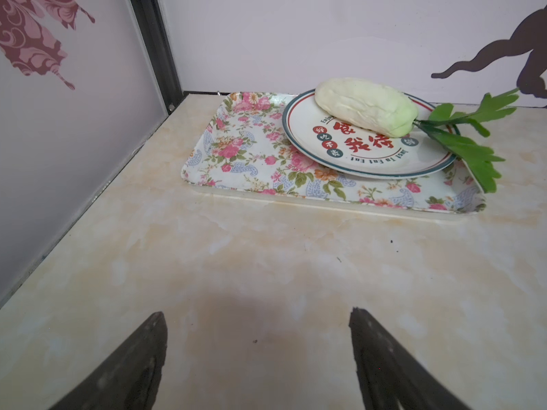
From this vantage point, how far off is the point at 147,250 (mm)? Estimated at 193 mm.
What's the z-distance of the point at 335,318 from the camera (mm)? Depth: 165 mm.
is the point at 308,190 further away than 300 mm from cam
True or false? false
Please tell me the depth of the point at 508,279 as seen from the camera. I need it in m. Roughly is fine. 0.19 m.
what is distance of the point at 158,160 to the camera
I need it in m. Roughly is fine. Estimated at 0.27 m.
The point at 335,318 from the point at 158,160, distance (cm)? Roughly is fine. It comes to 25 cm.
